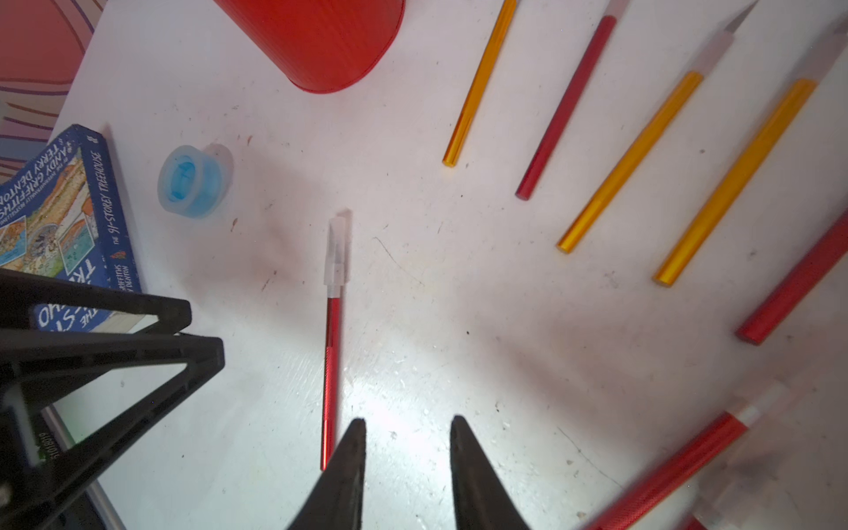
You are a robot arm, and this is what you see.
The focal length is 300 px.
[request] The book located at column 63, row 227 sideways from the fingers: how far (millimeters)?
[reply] left by 314 mm
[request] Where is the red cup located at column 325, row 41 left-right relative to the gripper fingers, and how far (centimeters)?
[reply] left by 5.2 cm
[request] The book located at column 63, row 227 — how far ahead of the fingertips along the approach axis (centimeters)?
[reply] 18.7 cm
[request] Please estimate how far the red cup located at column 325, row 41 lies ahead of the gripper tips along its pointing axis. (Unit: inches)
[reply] 5.9 in
